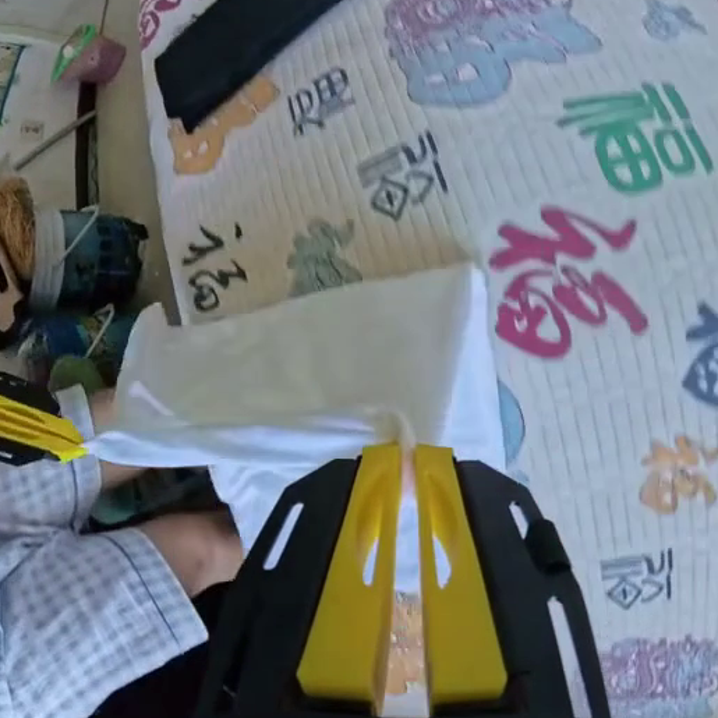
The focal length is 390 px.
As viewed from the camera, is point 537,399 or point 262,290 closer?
point 537,399

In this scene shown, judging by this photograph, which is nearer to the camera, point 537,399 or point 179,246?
point 537,399

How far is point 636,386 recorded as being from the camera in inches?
9.82

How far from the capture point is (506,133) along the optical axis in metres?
0.29

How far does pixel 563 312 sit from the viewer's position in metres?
0.28

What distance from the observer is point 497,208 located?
295 mm

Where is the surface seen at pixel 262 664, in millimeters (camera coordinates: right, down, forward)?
(-19, 51, 53)

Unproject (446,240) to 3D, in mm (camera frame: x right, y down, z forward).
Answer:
(69, -99, 316)

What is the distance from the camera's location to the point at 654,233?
0.778 ft

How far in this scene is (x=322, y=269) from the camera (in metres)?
0.38

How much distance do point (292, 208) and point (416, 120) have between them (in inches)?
5.68

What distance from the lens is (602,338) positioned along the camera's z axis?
0.855 feet

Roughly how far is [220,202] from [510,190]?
1.027 feet

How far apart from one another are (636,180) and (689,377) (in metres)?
0.15

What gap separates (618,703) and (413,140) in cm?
61.2

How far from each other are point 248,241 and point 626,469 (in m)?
0.42

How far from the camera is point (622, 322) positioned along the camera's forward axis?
0.25 meters

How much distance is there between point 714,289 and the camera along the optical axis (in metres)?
0.22

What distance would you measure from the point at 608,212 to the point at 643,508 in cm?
23.7

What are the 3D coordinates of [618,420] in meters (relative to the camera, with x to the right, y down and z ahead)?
(0.199, 0.039, 0.257)

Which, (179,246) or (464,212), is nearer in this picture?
(464,212)
